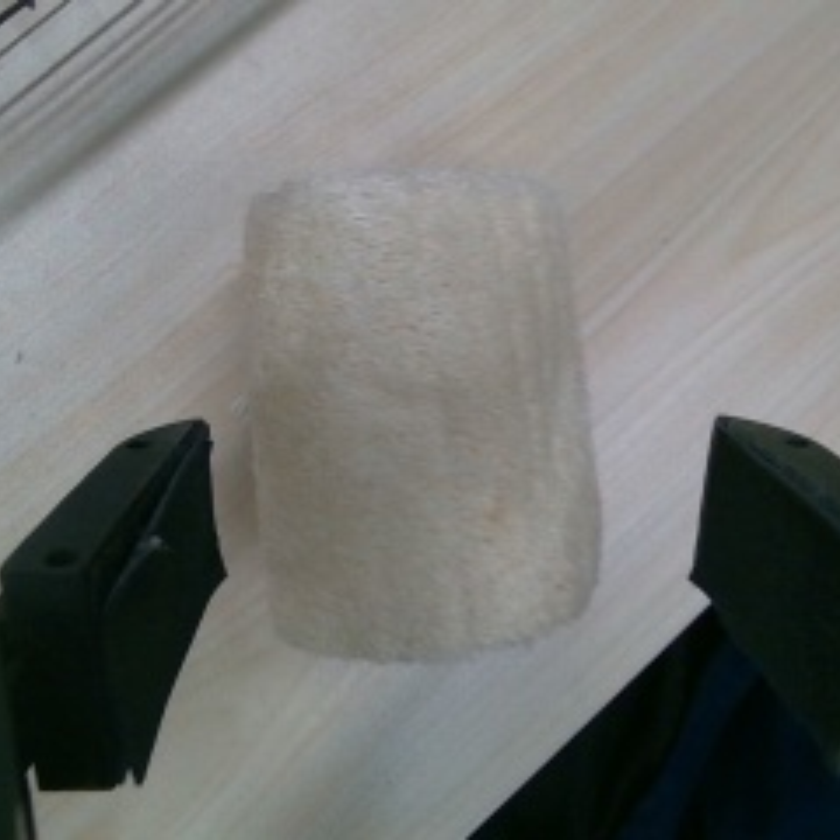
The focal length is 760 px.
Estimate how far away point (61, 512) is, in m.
0.078
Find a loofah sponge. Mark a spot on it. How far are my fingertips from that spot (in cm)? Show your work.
Where the fingertips would meet: pixel (450, 470), depth ~ 11.4 cm
Loofah sponge: pixel (425, 421), depth ~ 11.7 cm
Ahead = object depth - fingertip depth = 11.7 - 11.4 = 0.3 cm
Right of the fingertips ~ -0.3 cm
Down from the fingertips ~ -0.7 cm
Distance = sqrt(ahead**2 + right**2 + down**2) = sqrt(0.3**2 + (-0.3)**2 + (-0.7)**2) = 0.8 cm
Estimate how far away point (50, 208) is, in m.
0.153
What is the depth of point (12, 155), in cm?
15.0
